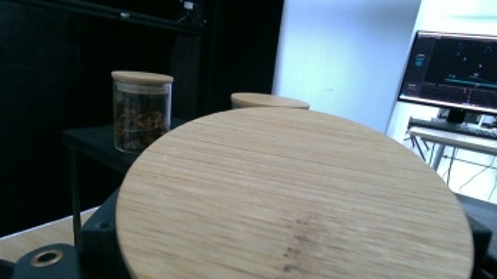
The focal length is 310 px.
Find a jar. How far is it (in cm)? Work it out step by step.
Pixel: (142, 89)
Opposite edges: (113, 112), (169, 112)
Apparent size = 169 − 113 = 56 px
Actual size ≈ 6.1 cm
Depth = focal length × actual size / apparent size = 310 × 6.1 / 56 = 33.8 cm
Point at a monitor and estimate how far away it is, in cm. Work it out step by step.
Pixel: (472, 73)
Opposite edges: (469, 111), (474, 34)
Apparent size = √((474 − 469)² + (111 − 34)²) = 77 px
Actual size ≈ 36.4 cm
Depth = focal length × actual size / apparent size = 310 × 36.4 / 77 = 146.5 cm
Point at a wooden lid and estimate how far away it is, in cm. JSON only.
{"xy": [243, 99], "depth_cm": 25.3}
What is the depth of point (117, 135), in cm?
35.3
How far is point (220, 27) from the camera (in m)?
1.601
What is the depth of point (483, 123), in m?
1.604
